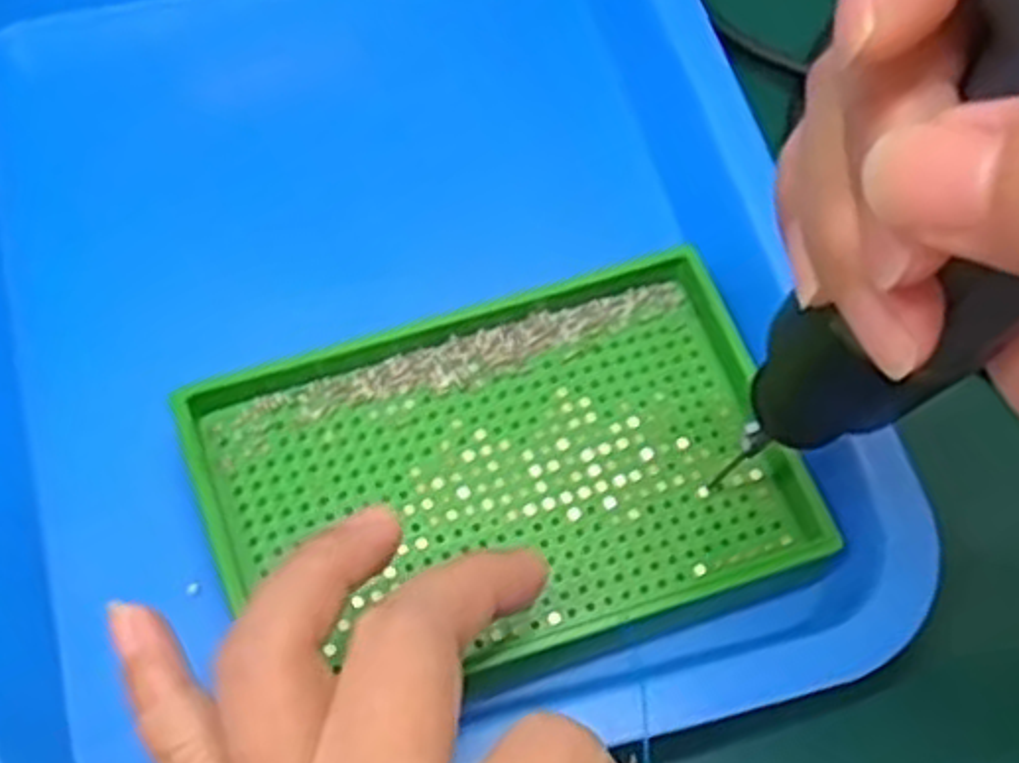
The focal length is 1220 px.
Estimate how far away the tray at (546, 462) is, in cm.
29.4
